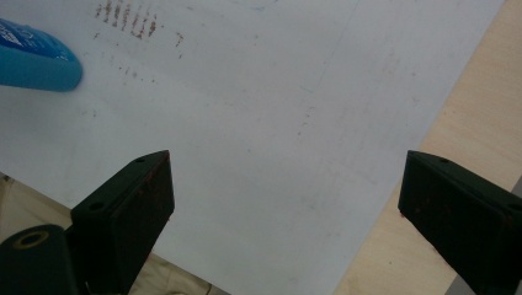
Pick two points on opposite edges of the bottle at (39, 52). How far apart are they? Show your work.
True size ≈ 6.4 cm
Edges: (36, 89), (42, 31)
Size in pixels = √((42 − 36)² + (89 − 31)²) = 58 px
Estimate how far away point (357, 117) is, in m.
0.29
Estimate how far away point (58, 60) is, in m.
0.29
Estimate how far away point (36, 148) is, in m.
0.34
